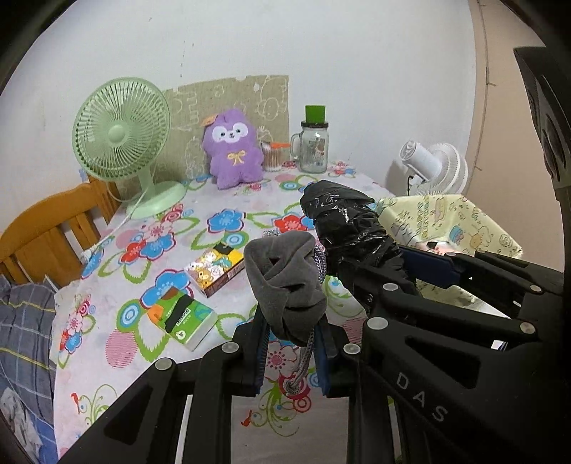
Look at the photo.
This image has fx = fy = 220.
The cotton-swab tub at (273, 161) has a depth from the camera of 57.8 cm.
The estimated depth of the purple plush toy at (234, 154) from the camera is 48.5 cm.
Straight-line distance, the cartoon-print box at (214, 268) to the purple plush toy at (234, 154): 33.2 cm.
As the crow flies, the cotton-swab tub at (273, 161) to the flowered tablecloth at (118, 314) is 52.3 cm.
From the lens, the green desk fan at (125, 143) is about 29.1 cm away.
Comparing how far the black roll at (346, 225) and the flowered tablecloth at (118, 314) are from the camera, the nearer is the black roll.
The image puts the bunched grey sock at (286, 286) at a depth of 9.1 cm.
